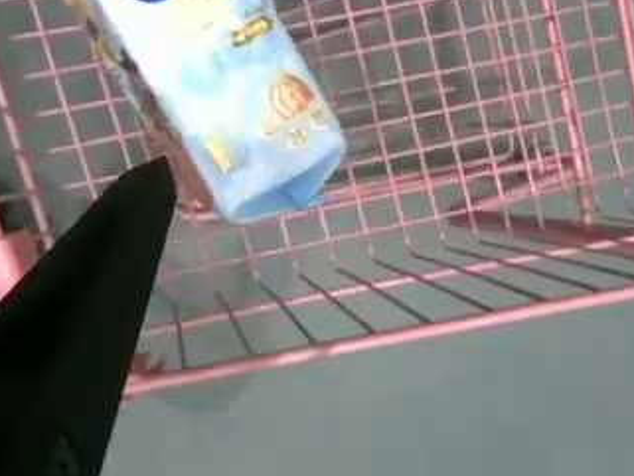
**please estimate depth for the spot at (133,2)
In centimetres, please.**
28.4cm

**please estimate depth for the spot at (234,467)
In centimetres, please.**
106.8cm

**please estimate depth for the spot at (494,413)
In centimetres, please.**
110.5cm

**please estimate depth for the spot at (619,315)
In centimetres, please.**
108.7cm

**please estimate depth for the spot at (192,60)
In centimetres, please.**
28.9cm

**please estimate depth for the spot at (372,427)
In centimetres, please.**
108.2cm

